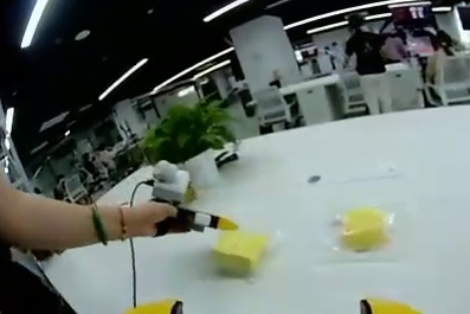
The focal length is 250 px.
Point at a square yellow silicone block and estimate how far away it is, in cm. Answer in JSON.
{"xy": [238, 251], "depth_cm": 44.6}
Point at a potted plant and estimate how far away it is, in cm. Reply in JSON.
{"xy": [186, 139], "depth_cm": 76.3}
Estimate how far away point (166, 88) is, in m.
4.93
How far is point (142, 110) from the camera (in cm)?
488.9
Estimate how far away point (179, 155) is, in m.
0.83
